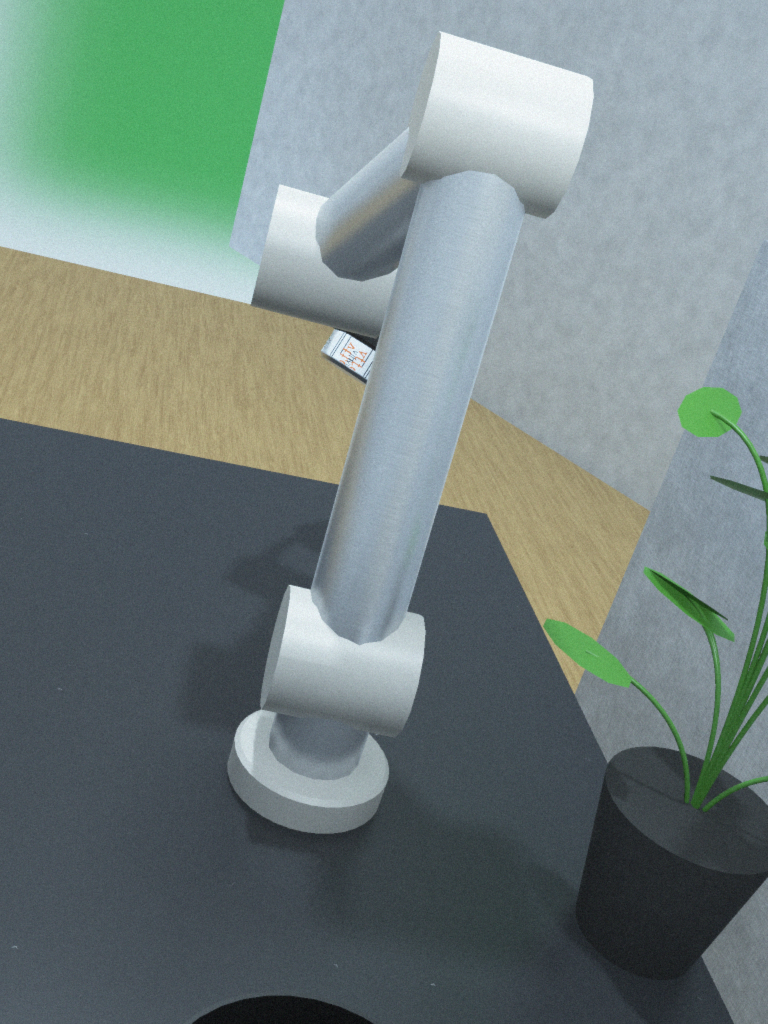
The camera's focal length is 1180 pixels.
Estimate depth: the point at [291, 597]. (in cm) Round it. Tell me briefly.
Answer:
That's 92 cm.
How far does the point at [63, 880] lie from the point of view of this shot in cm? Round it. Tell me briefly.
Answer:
The camera is 83 cm from the point at [63, 880].
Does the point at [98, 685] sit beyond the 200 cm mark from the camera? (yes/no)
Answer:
No
